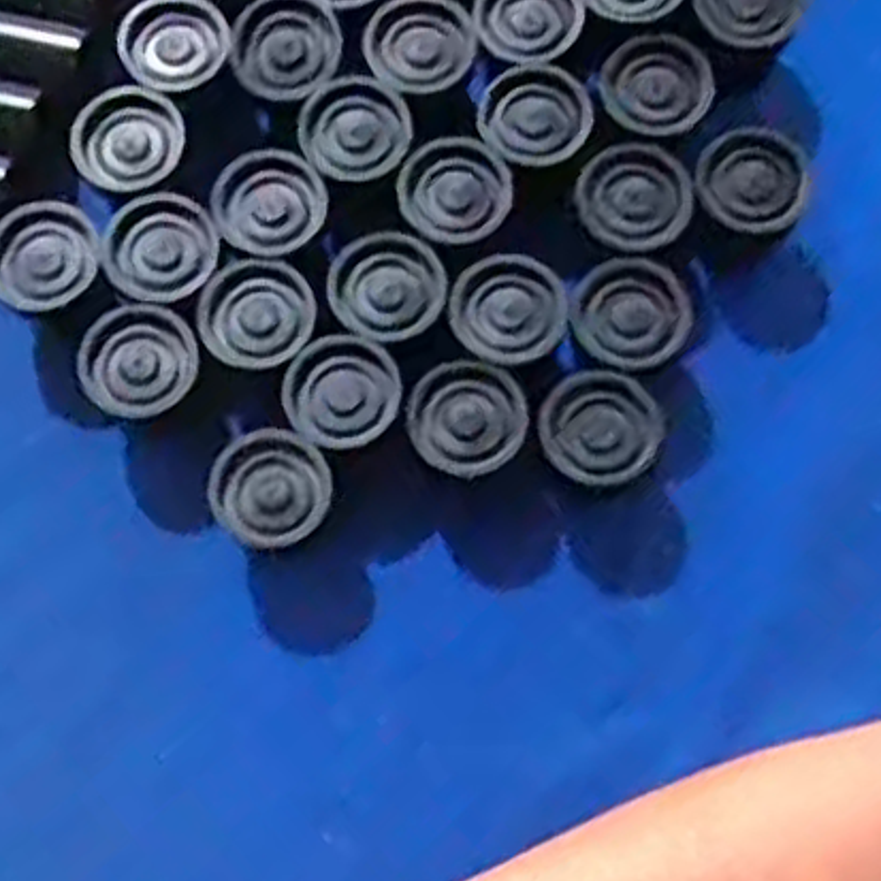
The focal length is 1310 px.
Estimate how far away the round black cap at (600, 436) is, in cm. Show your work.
Edges: (536, 428), (666, 428)
Real size ≈ 3.8 cm
Size in pixels = 666 - 536 = 130 px
Distance from the camera = focal length × real size / size in pixels = 1310 × 3.8 / 130 = 38.3 cm
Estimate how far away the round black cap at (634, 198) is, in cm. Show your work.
Edges: (572, 197), (694, 198)
Real size ≈ 3.8 cm
Size in pixels = √((694 - 572)² + (198 - 197)²) = 122 px
Distance from the camera = focal length × real size / size in pixels = 1310 × 3.8 / 122 = 40.8 cm
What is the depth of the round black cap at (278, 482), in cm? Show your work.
Edges: (206, 489), (334, 489)
Real size ≈ 3.8 cm
Size in pixels = 334 - 206 = 128 px
Distance from the camera = focal length × real size / size in pixels = 1310 × 3.8 / 128 = 38.9 cm
